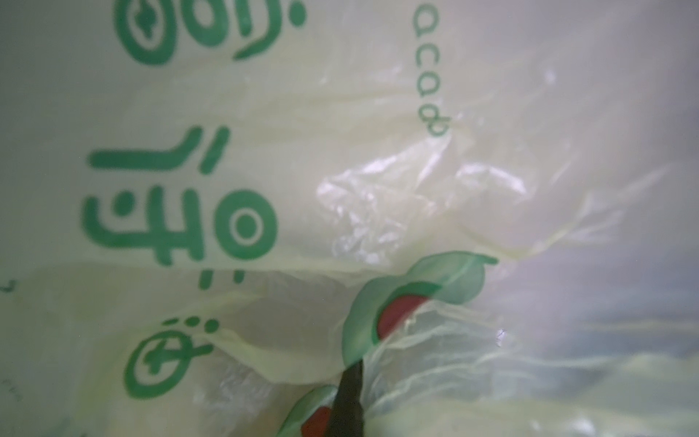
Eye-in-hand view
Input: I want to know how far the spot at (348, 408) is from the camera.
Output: 6.5 cm
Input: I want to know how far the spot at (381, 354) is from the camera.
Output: 14.7 cm
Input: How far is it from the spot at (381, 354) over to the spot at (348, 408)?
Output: 8.8 cm
